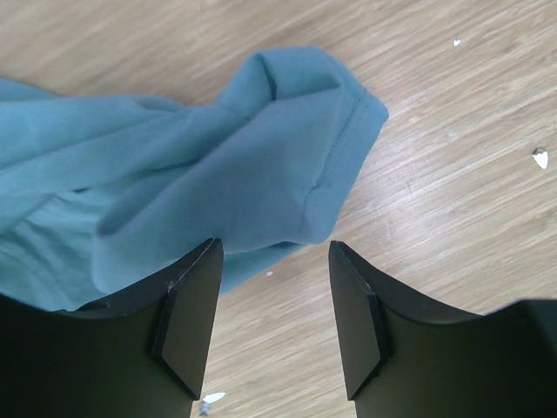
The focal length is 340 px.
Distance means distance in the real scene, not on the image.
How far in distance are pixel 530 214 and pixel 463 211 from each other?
1.70 inches

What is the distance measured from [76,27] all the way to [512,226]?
12.03 inches

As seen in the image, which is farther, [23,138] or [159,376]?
[23,138]

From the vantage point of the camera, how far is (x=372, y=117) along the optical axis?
198 mm

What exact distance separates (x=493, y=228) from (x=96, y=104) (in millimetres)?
254

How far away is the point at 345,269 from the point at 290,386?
6.67 inches

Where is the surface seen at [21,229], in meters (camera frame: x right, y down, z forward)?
(-0.166, 0.013, 0.217)

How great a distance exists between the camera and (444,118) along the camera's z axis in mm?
211

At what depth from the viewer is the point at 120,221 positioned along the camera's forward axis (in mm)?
176

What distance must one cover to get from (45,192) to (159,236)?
8.9 cm

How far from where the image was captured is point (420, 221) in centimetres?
22.1

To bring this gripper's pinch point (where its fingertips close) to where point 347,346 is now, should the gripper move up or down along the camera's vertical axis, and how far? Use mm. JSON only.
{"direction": "down", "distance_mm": 27}

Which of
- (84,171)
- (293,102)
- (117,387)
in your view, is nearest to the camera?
(117,387)

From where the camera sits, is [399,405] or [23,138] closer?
[399,405]

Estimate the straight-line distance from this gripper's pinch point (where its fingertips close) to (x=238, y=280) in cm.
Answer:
7.0

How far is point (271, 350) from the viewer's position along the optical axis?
0.239 meters

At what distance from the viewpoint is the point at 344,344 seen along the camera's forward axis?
115 millimetres

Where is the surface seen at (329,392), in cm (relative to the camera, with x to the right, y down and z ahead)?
(3.6, 13.2, 24.3)

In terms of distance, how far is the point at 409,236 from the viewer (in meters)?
0.223

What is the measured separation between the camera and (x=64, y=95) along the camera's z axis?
0.218 metres

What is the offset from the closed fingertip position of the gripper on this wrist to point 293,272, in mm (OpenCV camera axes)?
(12, 25, 81)

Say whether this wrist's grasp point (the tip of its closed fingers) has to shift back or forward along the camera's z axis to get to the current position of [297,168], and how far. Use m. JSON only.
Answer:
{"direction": "forward", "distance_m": 0.028}

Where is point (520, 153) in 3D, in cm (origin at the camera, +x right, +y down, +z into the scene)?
(15.2, -3.5, 21.2)

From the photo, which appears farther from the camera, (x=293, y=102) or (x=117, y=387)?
(x=293, y=102)

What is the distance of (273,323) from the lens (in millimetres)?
236

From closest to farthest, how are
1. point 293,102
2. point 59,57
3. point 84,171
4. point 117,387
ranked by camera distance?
point 117,387 < point 293,102 < point 84,171 < point 59,57

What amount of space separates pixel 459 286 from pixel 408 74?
0.467 feet
